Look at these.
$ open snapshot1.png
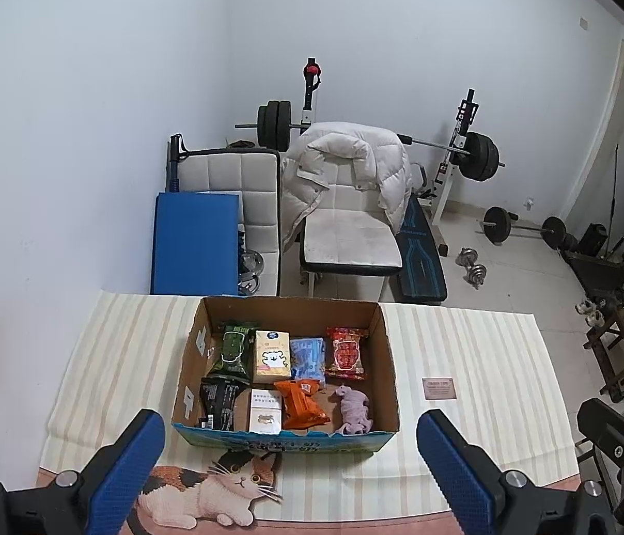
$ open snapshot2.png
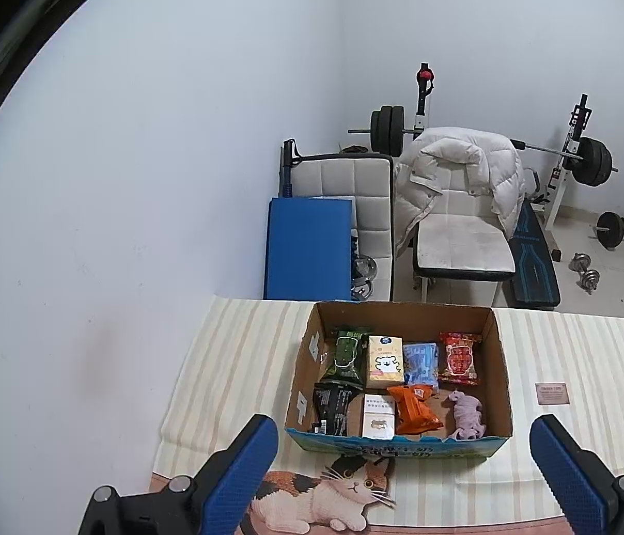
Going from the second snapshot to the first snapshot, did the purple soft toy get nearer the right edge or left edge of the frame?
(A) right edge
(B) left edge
(B)
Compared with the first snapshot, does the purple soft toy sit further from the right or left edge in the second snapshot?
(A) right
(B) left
(B)
